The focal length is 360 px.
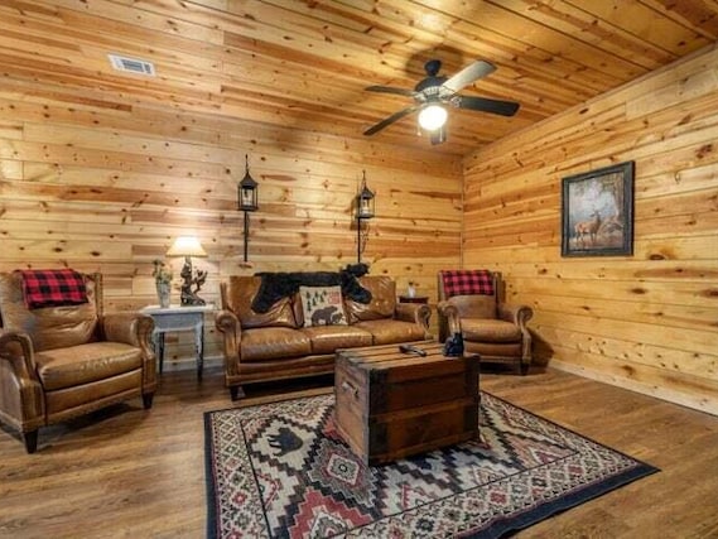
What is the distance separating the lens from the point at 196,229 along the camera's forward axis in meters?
3.64

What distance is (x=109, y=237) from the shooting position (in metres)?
3.31

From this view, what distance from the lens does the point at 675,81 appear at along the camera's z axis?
2.95m

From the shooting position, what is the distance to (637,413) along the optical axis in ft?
8.81

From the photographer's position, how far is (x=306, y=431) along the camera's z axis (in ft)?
7.47

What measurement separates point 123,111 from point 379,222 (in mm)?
2937

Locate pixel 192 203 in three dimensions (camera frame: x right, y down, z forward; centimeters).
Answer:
(-173, -68, 362)

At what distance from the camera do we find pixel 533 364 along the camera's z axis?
4.00m

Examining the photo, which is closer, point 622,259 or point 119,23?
point 119,23

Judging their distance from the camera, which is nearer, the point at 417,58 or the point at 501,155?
the point at 417,58

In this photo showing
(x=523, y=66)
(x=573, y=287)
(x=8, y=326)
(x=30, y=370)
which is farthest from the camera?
(x=573, y=287)

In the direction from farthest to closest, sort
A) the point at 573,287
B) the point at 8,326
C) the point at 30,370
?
the point at 573,287 → the point at 8,326 → the point at 30,370

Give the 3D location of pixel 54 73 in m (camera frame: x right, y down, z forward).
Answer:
(-2.53, -1.62, 2.85)

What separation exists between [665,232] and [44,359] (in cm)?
455

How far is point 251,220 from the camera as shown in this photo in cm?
389

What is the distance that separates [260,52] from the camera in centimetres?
263

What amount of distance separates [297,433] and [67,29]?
10.2ft

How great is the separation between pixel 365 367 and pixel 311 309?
1621 mm

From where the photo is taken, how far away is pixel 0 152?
2935 millimetres

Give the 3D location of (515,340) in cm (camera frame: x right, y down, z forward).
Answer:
(150, 68, 353)

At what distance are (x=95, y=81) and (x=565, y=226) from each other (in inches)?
180

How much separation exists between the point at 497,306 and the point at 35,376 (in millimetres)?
3987

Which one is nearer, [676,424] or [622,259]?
[676,424]
